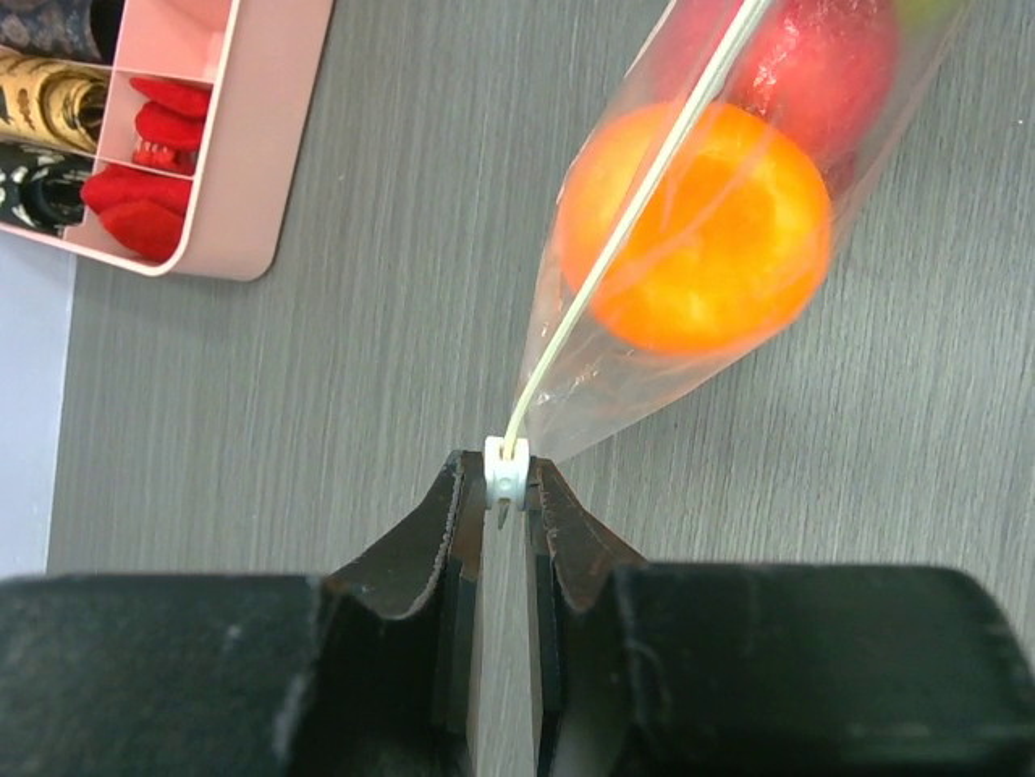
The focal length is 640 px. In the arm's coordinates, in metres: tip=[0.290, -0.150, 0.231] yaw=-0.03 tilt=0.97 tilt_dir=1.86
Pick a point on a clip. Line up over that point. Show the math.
Clip: pixel (506, 467)
Where the gripper would land: (670, 435)
Offset right in the image ≈ 0.007 m (measured in the arm's xy plane; from this camera angle, the point appears left of the landing spot)
Offset up in the image ≈ 0.002 m
Image right, in the arm's axes = (cos(yaw), sin(yaw)) = (cos(-0.03), sin(-0.03)) = (1.000, -0.030)
Image up, in the arm's axes = (-sin(yaw), cos(yaw)) = (0.030, 1.000)
Move = offset right × image right + offset up × image up = 0.007 × (1.000, -0.030) + 0.002 × (0.030, 1.000) = (0.007, 0.002) m
Goal = tip + move = (0.290, -0.150) + (0.007, 0.002) = (0.297, -0.148) m
Distance to move = √(0.007² + 0.002²) = 0.007 m
Lined up before moving (within 0.02 m)? 0.007 < 0.02, so yes
